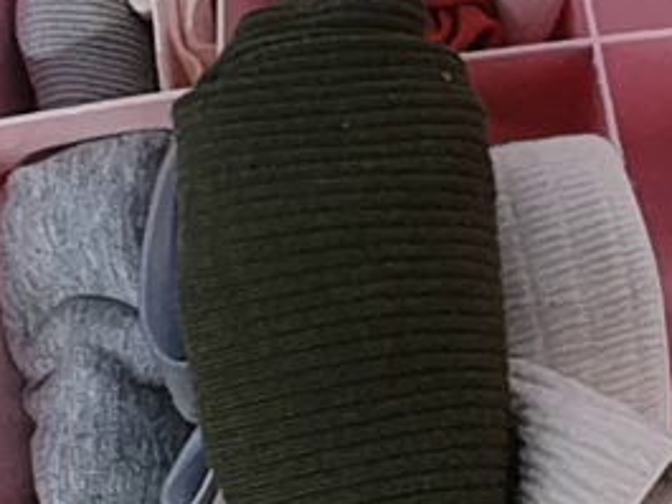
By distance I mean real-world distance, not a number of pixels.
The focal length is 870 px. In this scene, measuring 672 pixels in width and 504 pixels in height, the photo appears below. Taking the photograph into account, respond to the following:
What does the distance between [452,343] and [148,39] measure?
10.8 centimetres

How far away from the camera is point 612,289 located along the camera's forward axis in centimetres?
10.8

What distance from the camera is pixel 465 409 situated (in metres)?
0.088

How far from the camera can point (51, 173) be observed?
15.1 centimetres

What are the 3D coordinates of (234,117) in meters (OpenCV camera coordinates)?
(-0.012, -0.015, 0.097)

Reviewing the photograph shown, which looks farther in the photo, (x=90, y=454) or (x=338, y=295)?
(x=90, y=454)

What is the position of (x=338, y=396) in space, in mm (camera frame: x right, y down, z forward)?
(0, 15, 88)

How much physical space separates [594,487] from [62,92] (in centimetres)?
12.4

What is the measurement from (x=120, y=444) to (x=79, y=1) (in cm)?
8.6

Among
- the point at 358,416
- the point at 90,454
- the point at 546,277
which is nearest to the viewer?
the point at 358,416

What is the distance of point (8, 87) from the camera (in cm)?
17.0

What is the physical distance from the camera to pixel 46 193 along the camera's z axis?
150 mm

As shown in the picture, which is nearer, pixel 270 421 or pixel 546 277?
pixel 270 421

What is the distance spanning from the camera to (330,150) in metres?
0.096

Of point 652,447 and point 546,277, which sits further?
point 546,277

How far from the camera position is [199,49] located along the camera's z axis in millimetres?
158

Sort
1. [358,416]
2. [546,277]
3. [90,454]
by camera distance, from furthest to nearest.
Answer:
1. [90,454]
2. [546,277]
3. [358,416]

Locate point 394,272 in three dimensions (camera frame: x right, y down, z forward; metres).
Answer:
(0.006, 0.002, 0.091)

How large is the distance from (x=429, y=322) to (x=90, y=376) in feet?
0.263

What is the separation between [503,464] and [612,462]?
0.012 metres

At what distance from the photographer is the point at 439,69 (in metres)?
0.100

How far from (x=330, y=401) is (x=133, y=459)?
0.231 feet

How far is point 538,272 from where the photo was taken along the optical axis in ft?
0.362
